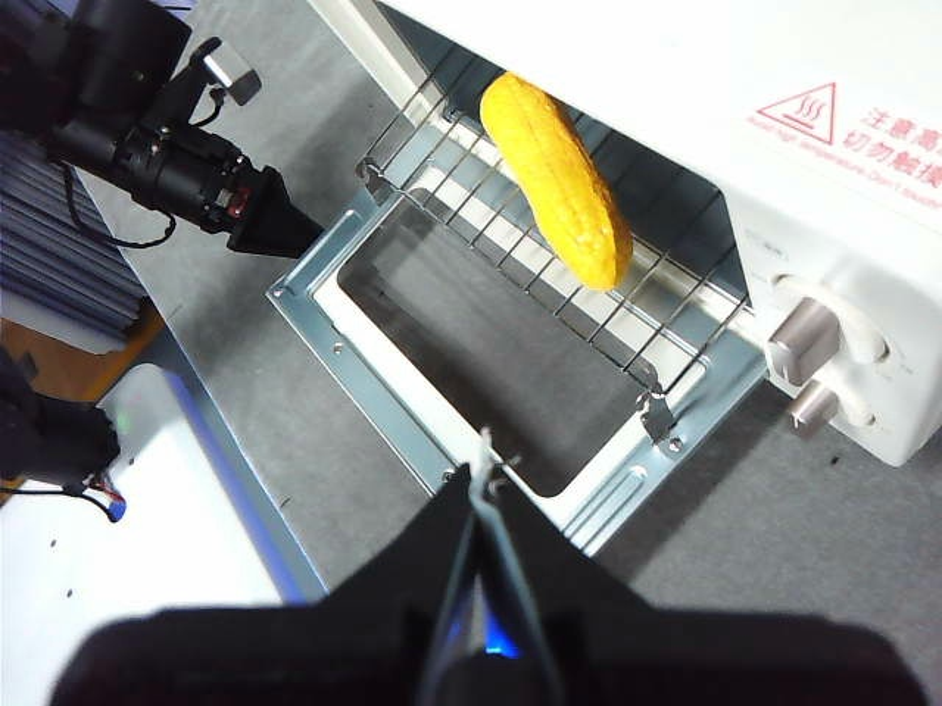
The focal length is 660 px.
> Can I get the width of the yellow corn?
1.3 inches
